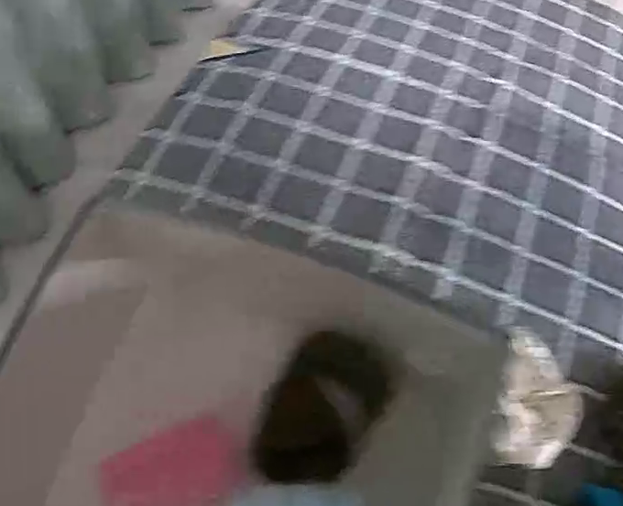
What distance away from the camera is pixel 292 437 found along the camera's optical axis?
9.17 inches

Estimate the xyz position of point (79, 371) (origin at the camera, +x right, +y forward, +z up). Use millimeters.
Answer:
(-127, 282, -57)

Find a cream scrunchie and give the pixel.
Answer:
(531, 403)

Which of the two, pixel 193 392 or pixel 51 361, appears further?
pixel 193 392

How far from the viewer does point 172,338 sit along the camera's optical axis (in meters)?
0.32

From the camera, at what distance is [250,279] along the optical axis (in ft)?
0.90

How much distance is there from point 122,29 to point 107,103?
16.0 centimetres

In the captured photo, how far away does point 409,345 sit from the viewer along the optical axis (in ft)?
0.88

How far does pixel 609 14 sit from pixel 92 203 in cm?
52.1

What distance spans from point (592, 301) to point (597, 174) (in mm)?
116

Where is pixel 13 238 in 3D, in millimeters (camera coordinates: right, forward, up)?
(-559, 962, 63)

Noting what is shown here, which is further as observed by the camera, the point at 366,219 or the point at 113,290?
the point at 366,219

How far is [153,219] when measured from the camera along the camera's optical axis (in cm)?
25.3

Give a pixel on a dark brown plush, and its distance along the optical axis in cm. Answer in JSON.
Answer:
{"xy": [321, 413], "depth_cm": 23.2}

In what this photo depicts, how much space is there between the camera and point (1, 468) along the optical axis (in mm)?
219

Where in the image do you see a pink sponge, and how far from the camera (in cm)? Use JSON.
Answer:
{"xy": [169, 472], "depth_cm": 25.9}

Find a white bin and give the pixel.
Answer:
[454, 449]

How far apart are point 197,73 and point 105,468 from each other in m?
0.30

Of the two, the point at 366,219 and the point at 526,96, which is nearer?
the point at 366,219

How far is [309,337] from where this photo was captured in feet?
0.97

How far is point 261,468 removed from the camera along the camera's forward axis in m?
0.25
